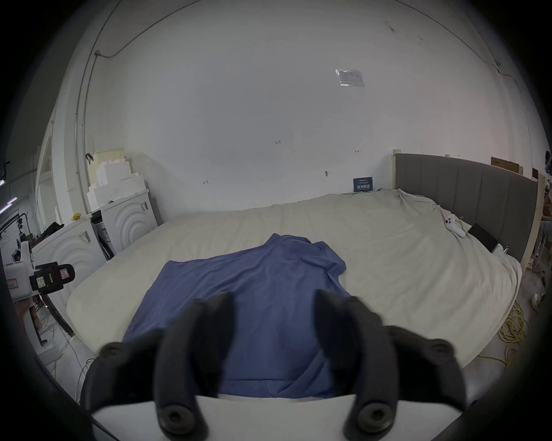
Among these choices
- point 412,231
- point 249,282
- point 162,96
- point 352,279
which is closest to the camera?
point 352,279

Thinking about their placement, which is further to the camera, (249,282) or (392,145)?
(392,145)

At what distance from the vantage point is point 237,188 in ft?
4.236

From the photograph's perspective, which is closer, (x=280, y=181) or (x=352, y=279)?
(x=352, y=279)

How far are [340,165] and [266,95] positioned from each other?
0.800 meters

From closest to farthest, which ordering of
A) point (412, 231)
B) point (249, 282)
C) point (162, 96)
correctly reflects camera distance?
1. point (249, 282)
2. point (412, 231)
3. point (162, 96)

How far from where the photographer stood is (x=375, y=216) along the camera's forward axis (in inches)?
27.97

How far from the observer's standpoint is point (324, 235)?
25.36 inches

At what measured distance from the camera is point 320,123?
1069 mm

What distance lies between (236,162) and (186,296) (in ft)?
3.495

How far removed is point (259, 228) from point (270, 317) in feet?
1.734

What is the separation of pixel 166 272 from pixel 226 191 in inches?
35.29

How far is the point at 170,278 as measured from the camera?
1.633 feet

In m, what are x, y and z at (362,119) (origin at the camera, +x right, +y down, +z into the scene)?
(0.688, -0.805, 1.023)

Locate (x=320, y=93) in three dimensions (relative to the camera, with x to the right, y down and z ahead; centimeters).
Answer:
(33.7, -97.7, 97.9)

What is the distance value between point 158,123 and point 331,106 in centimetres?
153.6

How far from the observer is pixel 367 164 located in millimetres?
1149

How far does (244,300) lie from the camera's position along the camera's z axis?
38.5 cm

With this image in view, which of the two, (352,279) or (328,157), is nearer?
(352,279)

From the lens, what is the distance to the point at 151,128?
1112 mm

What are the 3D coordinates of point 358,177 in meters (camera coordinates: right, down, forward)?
(0.667, -0.357, 1.193)

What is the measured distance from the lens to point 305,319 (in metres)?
0.300

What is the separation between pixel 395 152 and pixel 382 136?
0.168m
